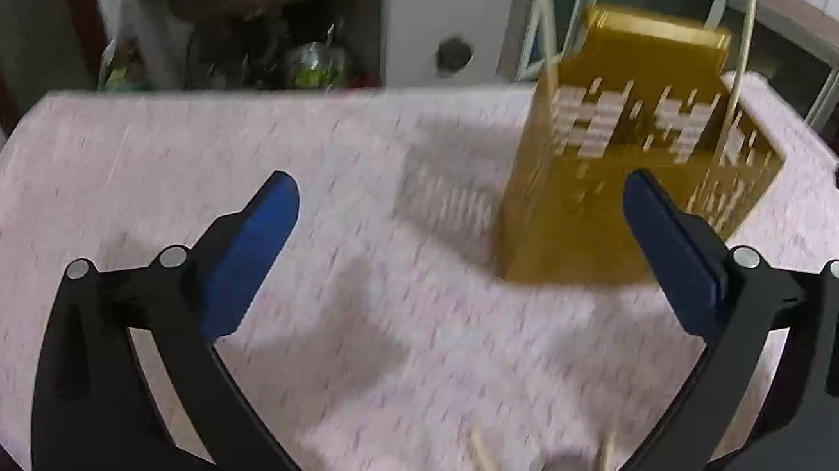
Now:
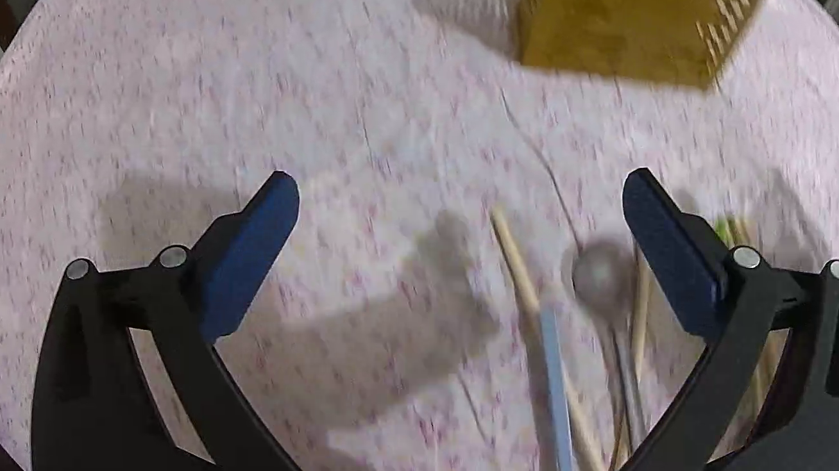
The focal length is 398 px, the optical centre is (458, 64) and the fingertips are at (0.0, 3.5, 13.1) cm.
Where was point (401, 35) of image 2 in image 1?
[379, 257]
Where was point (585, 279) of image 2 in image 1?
out of view
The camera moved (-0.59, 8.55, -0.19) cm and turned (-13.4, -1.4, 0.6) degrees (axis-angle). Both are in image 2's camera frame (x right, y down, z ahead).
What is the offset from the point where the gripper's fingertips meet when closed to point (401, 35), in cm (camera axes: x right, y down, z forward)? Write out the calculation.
Same point in image 1: (379, 257)
Lens distortion: too large to triangulate
Depth ≈ 26.5 cm
Right of the camera = (x - centre x) × depth / focal length = (401 - 458) × 26.5 / 398 = -3.8 cm
Down from the camera = (y - centre y) × depth / focal length = (35 - 64) × 26.5 / 398 = -1.9 cm
From the fingertips = (right, down, depth) - fingertips = (-3.8, -1.9, 26.5) - (0.0, 3.5, 13.1) = (-3.8, -5.4, 13.4) cm
Between the fingers? no
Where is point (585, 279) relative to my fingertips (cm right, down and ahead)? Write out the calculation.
Same point in image 1: out of view, so can't triangulate
Depth ≈ 15.6 cm
Right of the camera ≈ 5.8 cm
Down from the camera ≈ 9.9 cm
From the fingertips = (right, down, depth) - fingertips = (5.8, 9.9, 15.6) - (0.0, 3.5, 13.1) = (5.8, 6.4, 2.5) cm
Between the fingers? no
